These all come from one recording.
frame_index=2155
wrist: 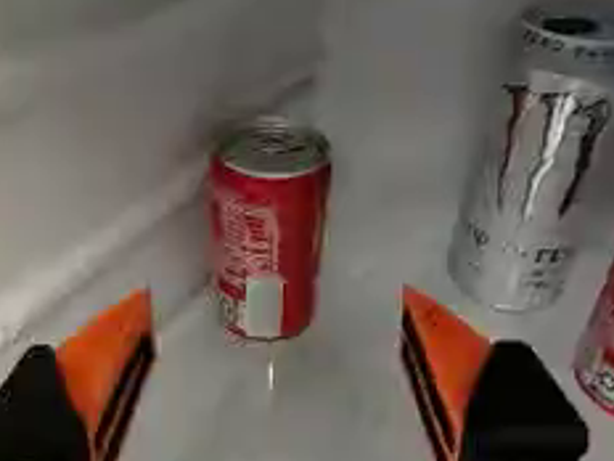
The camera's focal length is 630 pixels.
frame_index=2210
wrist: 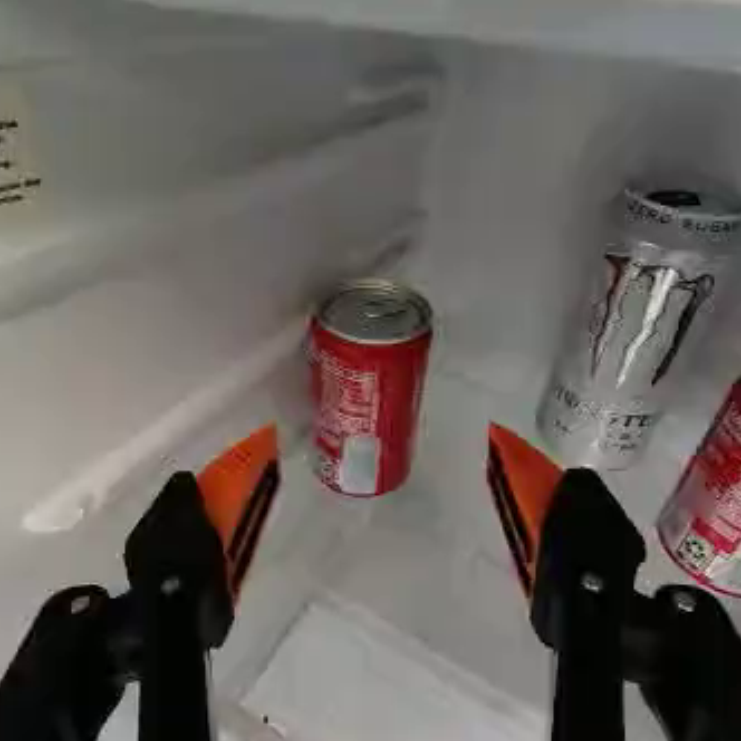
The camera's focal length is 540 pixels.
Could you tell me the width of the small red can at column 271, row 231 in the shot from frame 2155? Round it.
around 5 cm
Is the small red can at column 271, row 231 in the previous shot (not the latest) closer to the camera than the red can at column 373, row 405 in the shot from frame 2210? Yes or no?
no
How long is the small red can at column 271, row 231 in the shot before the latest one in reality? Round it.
around 11 cm
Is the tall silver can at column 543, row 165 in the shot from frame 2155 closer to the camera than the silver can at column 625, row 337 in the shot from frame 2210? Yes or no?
no
